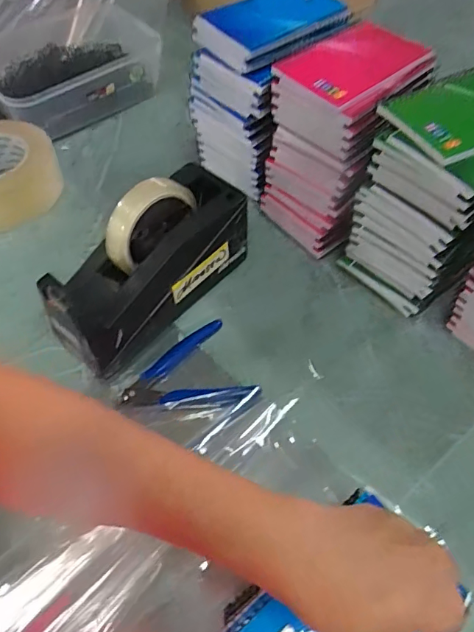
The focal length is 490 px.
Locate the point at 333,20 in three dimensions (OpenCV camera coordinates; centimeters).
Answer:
(9.9, -30.2, 49.8)

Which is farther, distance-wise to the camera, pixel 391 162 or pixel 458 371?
pixel 458 371

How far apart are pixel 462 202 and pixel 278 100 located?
19.7 centimetres

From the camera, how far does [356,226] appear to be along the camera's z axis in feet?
1.533

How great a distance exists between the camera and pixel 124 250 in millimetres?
422

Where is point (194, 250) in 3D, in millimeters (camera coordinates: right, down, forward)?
(-39, -59, 444)

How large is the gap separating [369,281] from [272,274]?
100 millimetres

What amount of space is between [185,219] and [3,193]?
26.5 cm

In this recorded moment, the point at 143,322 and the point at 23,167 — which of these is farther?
the point at 23,167

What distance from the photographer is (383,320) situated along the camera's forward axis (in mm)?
487

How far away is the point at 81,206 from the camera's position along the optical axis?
56.0cm

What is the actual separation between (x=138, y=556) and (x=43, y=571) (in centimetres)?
7.0

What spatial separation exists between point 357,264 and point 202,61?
0.861ft

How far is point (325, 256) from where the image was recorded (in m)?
0.533

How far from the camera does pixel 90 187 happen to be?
582 mm

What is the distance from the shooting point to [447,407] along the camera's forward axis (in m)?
0.444

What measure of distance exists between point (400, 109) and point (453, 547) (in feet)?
1.138

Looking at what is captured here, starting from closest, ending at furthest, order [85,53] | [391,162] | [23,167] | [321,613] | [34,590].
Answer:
[321,613]
[34,590]
[391,162]
[23,167]
[85,53]

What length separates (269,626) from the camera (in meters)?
0.296

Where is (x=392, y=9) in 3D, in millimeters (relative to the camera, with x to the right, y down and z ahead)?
(280, -551, 876)

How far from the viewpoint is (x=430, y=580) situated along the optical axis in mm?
232

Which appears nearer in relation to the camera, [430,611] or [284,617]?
[430,611]

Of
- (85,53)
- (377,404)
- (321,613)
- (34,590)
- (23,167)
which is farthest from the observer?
(85,53)
